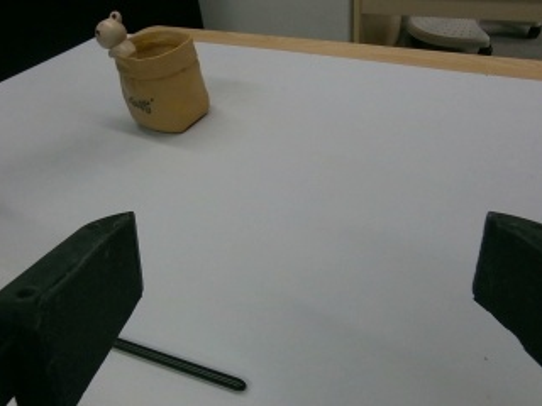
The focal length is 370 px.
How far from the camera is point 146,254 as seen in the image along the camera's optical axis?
0.831 ft

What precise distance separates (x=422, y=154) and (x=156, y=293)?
224 millimetres

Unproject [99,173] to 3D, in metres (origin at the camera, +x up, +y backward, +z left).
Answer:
(0.027, -0.331, 0.155)

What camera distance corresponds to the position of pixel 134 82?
1.091 feet

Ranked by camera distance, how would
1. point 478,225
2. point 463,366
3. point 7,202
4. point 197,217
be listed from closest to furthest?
point 463,366 → point 478,225 → point 197,217 → point 7,202

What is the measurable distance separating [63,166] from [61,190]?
3.9cm

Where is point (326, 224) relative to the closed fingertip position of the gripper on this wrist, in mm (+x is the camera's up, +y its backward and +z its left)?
(-8, -140, -28)

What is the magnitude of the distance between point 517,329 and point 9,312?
0.099m

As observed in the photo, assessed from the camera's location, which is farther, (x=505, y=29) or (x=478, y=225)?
(x=505, y=29)

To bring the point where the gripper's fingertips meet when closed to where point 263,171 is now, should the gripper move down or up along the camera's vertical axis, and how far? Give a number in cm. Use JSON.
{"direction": "up", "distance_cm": 3.2}

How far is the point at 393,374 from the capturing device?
176mm

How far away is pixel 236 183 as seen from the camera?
0.296 m

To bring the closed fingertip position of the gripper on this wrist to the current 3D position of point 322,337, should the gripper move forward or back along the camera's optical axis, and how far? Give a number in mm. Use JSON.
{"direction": "forward", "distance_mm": 82}

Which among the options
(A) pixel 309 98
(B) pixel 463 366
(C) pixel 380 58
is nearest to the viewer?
(B) pixel 463 366

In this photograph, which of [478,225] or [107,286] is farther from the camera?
[478,225]

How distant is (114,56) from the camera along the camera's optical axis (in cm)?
33.0

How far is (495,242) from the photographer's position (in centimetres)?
8.5

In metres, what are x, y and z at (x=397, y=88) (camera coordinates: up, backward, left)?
(0.117, -0.373, -0.129)

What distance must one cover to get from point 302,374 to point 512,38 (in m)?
2.182

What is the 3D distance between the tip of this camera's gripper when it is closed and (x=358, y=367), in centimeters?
10.7

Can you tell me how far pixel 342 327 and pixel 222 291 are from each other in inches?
2.91

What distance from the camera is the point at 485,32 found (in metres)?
1.794

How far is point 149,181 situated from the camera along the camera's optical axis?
0.313 metres

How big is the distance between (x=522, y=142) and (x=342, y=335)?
0.220 metres

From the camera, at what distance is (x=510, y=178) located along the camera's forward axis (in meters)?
0.260

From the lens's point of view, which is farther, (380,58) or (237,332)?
(380,58)

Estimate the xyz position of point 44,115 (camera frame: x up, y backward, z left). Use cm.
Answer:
(10.3, -43.3, 26.7)
